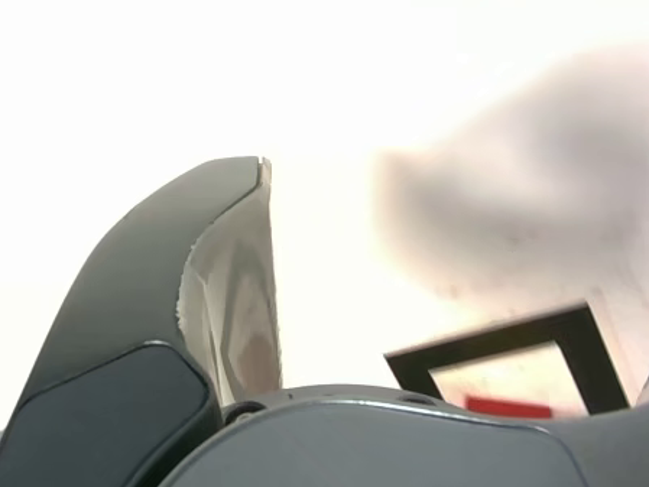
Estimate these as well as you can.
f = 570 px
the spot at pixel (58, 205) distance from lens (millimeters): 292
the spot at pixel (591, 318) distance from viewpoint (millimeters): 262
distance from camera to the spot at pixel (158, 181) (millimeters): 272
